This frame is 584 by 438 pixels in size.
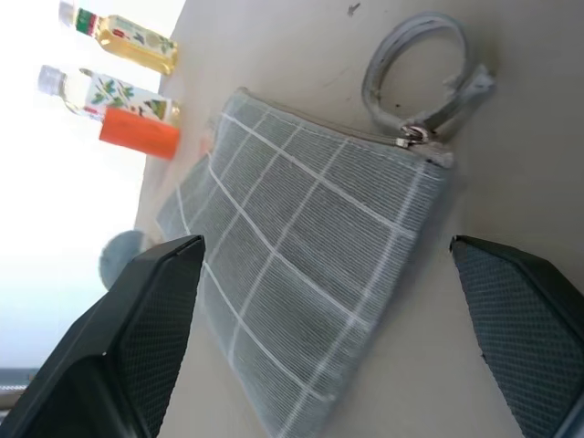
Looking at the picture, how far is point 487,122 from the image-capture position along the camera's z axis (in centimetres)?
10.1

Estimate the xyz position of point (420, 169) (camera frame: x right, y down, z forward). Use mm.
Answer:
(38, -15, 106)

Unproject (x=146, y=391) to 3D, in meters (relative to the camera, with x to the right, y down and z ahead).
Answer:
(-0.026, 0.030, 0.064)

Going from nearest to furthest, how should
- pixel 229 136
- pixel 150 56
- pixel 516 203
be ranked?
pixel 516 203, pixel 229 136, pixel 150 56

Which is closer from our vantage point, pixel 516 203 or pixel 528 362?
pixel 528 362

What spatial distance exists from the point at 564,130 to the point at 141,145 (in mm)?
498

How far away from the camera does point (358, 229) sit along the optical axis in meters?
0.12

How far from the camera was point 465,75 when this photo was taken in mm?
109

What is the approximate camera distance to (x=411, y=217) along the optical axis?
10.8 cm

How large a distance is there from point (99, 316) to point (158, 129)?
0.48 m

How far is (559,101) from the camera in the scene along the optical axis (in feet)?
0.29

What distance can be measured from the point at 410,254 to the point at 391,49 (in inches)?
3.28

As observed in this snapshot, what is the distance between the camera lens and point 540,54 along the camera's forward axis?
3.67 inches

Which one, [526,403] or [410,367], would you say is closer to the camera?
[526,403]

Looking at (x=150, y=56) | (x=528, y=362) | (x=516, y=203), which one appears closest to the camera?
(x=528, y=362)

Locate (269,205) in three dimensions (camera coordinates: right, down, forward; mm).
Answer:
(-10, -7, 170)

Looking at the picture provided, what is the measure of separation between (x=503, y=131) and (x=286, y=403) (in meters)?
0.12

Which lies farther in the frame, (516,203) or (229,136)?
(229,136)

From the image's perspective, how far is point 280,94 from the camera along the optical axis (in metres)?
0.23

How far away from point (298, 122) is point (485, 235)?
0.10 m

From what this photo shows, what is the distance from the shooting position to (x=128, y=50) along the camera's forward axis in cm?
63.5

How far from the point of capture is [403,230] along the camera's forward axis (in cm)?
10.9

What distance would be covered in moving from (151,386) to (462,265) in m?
0.08
